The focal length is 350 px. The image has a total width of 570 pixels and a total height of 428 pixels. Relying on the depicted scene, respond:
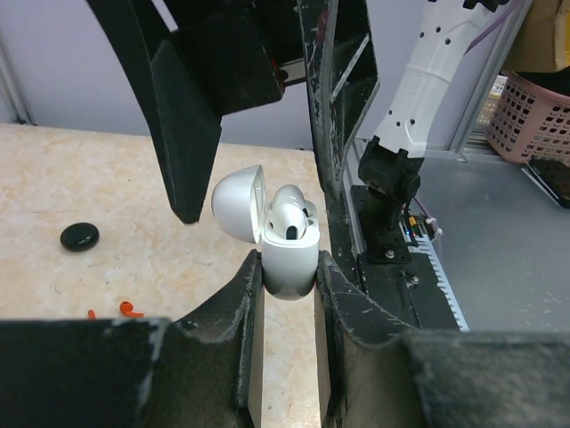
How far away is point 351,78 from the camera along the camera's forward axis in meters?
0.17

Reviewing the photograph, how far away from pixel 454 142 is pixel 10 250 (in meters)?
0.89

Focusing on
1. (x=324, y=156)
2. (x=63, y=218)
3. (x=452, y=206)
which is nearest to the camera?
(x=324, y=156)

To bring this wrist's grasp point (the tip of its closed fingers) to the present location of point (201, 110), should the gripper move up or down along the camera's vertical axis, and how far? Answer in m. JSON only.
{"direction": "up", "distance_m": 0.071}

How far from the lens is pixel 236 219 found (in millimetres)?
113

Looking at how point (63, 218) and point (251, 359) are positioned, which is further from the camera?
point (63, 218)

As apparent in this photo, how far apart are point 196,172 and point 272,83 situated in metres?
0.06

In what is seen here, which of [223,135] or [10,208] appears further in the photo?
[223,135]

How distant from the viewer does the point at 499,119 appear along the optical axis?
2.763ft

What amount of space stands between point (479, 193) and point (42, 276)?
2.513 ft

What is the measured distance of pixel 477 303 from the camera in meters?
0.48

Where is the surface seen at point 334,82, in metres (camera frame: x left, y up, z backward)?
(-0.017, 0.051, -0.135)

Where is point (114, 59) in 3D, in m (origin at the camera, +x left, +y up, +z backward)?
(0.368, 0.326, -0.725)

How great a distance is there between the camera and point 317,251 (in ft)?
0.39

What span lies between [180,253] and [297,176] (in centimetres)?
29.1

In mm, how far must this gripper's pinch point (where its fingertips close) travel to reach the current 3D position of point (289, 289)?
29

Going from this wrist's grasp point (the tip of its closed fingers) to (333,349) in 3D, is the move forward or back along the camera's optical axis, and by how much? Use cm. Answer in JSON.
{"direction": "back", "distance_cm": 6.3}

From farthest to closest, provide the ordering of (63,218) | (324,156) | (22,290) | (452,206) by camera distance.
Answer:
(452,206), (63,218), (22,290), (324,156)

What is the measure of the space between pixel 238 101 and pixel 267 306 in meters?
0.32

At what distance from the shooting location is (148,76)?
139mm

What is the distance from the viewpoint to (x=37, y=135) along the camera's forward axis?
27.95 inches

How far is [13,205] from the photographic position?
0.54 metres

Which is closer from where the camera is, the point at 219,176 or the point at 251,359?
the point at 251,359

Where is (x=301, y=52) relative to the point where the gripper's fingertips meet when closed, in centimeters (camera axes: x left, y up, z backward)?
(-0.5, 10.3, -2.9)

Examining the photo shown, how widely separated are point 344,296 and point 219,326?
3.6 cm

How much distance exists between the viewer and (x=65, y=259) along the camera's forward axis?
472 millimetres

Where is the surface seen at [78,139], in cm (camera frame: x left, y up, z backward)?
(43.9, 15.6, -71.7)
